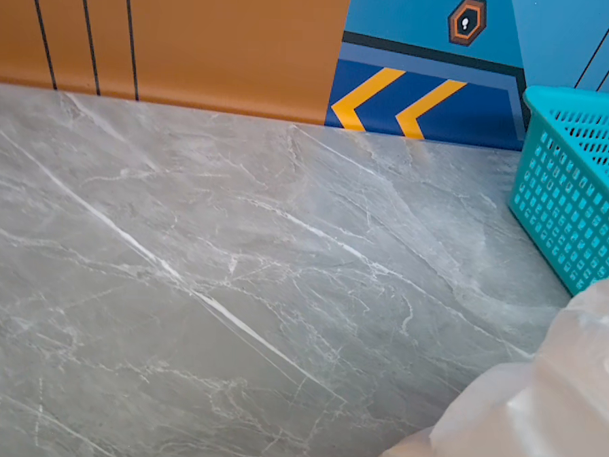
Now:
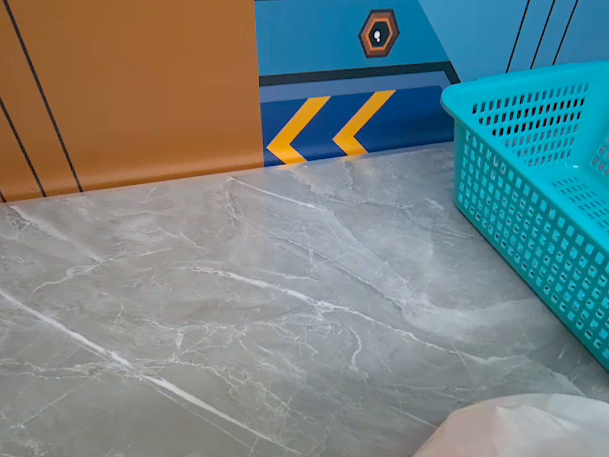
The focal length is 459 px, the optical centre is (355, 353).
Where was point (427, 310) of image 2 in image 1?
[477, 296]
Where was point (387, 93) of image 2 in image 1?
[458, 84]
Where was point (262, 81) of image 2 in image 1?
[345, 36]
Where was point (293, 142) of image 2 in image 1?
[357, 108]
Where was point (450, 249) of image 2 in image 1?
[500, 245]
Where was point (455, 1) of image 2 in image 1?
[544, 10]
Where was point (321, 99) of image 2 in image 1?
[395, 72]
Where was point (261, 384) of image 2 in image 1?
[312, 327]
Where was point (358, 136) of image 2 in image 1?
[420, 120]
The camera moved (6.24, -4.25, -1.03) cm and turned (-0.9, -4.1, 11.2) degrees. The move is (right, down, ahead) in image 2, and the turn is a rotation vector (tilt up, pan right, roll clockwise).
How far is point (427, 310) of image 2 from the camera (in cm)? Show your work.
In image 1: (477, 296)
Lens distortion: small
Corrected for the turn = (477, 296) rotated by (0.9, 4.1, -11.2) degrees = (498, 261)
Shift in x = 498 - 427 = 71 px
Pixels from centre = 498 - 355 = 143 px
Depth = (focal length × move right - pixels from centre × move ahead) / shift = (459 × 6.24 - 143 × (-1.03)) / 71 = (2864.16 - (-147.29)) / 71 = 3011.45 / 71 = 42.4 cm
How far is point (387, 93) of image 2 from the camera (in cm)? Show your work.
In image 1: (458, 84)
Lens distortion: small, but non-square pixels can throw off triangulation
Estimated depth ≈ 54.8 cm
